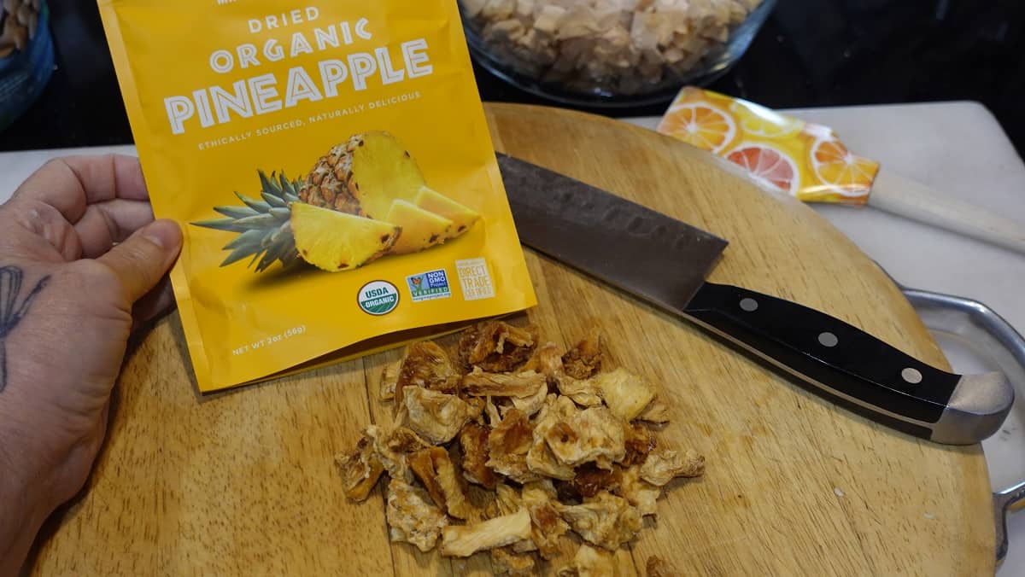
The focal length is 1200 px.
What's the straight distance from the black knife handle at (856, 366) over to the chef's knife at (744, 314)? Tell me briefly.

Somewhere around 4.9 centimeters.

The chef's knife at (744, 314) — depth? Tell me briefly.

Roughly 49.0 centimeters from the viewpoint.

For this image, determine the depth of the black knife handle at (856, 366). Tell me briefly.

Maybe 47.1 centimeters.

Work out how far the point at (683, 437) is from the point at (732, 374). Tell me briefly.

Around 3.7 centimeters, point to point.

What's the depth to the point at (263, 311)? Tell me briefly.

That's 48.7 centimeters.

